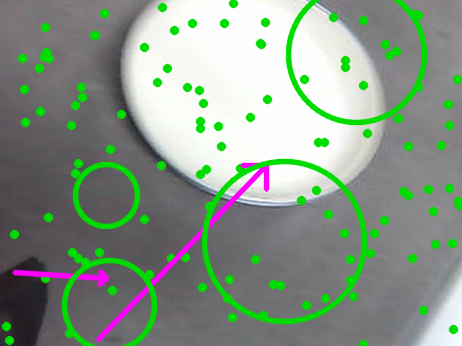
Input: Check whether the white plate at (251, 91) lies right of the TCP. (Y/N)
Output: N.
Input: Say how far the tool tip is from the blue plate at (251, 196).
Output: The gap is 14.1 in.
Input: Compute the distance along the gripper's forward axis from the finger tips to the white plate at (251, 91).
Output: Roughly 15.5 in ahead of the tips.
